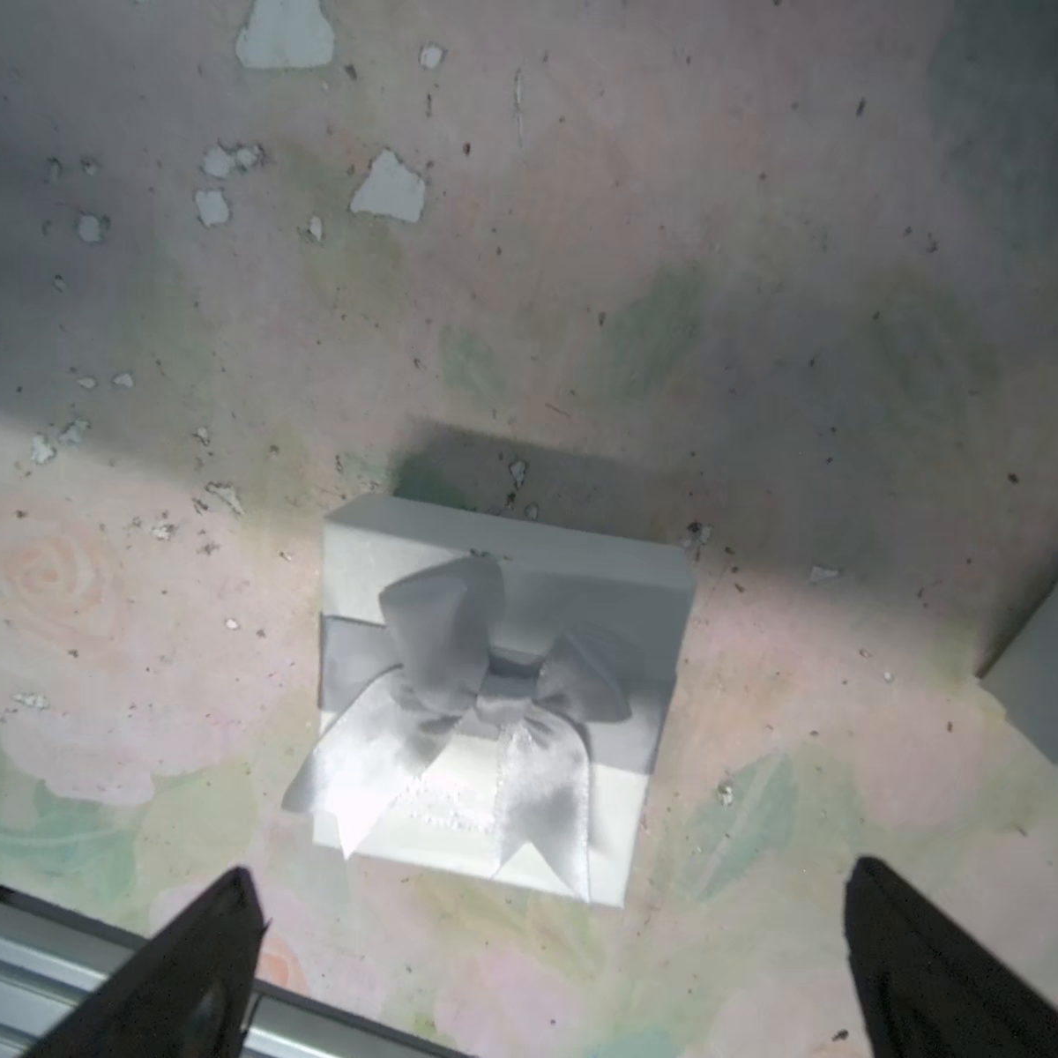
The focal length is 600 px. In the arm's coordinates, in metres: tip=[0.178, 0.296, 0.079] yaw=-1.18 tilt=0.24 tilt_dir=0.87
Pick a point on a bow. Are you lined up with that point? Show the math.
Bow: pixel (540, 699)
Spot straight below the gripper: (556, 784)
Gap right in the picture ≈ -0.004 m
Gap up in the picture ≈ 0.018 m
Picture right, in the arm's axes = (cos(yaw), sin(yaw)) = (cos(-1.18), sin(-1.18)) = (0.381, -0.925)
Picture up, in the arm's axes = (-sin(yaw), cos(yaw)) = (0.925, 0.381)
Move = gap right · picture right + gap up · picture up = -0.004 · (0.381, -0.925) + 0.018 · (0.925, 0.381) = (0.015, 0.011) m
Target = tip + move = (0.178, 0.296) + (0.015, 0.011) = (0.193, 0.307) m
Distance to move = √(0.015² + 0.011²) = 0.019 m
Lined up (within 0.02 m)? 0.019 < 0.02, so yes
